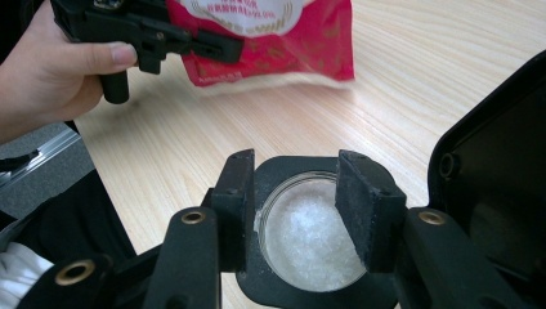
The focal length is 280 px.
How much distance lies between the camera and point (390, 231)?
0.07m

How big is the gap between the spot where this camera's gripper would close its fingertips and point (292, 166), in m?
0.04

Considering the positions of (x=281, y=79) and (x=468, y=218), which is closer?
(x=468, y=218)

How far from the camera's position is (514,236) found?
86mm

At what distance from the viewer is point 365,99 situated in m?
0.26

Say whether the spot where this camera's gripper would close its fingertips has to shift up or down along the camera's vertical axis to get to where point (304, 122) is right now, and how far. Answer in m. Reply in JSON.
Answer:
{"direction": "up", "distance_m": 0.035}

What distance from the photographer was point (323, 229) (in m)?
0.14

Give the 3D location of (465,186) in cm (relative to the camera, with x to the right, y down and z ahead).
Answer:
(7.3, 1.2, 10.6)

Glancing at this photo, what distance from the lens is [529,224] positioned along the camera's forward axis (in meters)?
0.08

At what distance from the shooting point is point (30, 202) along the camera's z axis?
103.6 cm

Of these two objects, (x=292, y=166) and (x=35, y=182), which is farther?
(x=35, y=182)

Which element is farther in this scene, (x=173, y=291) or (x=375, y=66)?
(x=375, y=66)

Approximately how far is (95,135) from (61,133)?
1118 mm

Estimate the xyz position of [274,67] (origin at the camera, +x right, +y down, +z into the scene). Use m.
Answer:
(0.002, -0.079, 0.255)

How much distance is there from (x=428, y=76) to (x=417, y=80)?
0.01 meters

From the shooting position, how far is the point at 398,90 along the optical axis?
0.25 metres

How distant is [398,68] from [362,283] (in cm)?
21.7

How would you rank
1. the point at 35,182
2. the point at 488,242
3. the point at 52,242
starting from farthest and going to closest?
the point at 35,182, the point at 52,242, the point at 488,242

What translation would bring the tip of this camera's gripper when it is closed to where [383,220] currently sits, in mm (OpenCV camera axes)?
(21, 11, -38)

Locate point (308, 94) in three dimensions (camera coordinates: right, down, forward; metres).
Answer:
(0.035, -0.058, 0.272)

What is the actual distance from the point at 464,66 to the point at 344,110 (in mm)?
115

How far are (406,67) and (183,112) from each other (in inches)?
8.88

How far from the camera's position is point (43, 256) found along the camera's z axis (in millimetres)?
314

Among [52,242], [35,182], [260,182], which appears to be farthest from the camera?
[35,182]

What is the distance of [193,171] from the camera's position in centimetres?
25.8

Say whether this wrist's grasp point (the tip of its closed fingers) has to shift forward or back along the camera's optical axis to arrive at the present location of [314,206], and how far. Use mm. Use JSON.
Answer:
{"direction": "forward", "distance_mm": 36}

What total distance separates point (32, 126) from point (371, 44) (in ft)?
1.09
